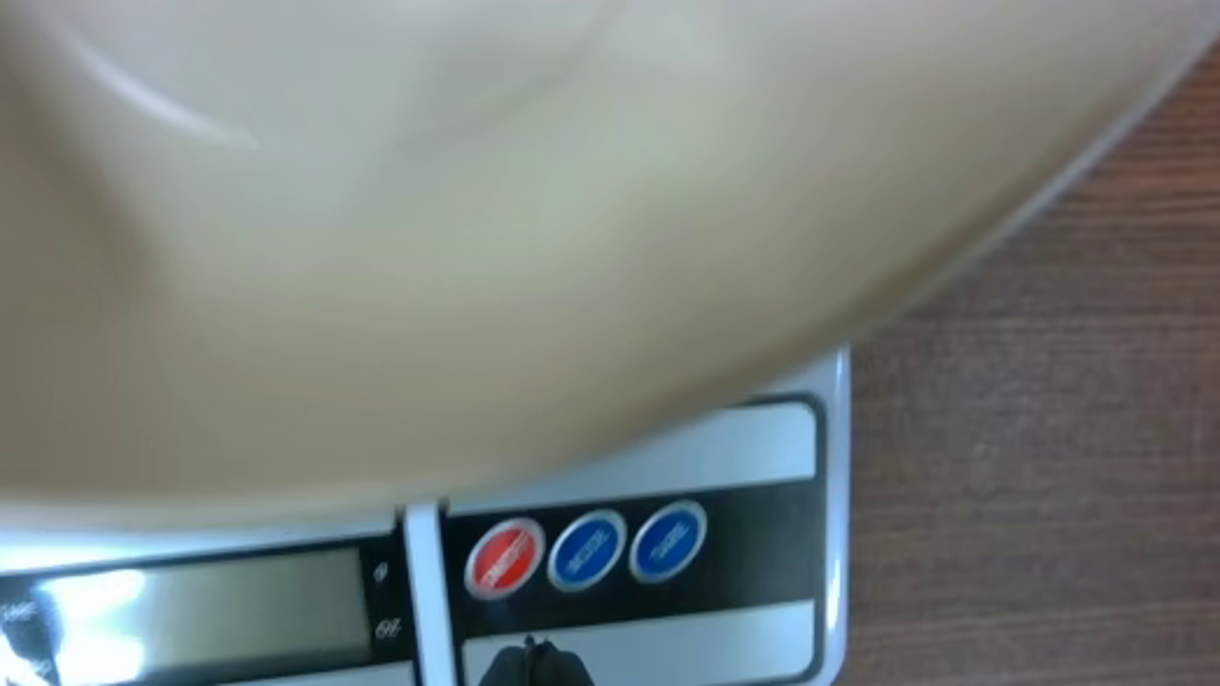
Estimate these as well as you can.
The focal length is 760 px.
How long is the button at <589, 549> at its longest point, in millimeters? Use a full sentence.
In real life, the button at <589, 549> is about 16 millimeters long.
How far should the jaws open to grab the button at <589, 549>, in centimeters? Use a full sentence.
Width-wise, the button at <589, 549> comes in at 1.1 centimeters.
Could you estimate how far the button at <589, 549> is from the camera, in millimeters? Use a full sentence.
The button at <589, 549> has a depth from the camera of 132 millimeters.
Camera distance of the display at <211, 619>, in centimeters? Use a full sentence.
The display at <211, 619> appears at a camera distance of 12.7 centimeters.
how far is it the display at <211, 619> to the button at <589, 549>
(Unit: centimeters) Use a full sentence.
The distance separating the display at <211, 619> and the button at <589, 549> is roughly 6.5 centimeters.
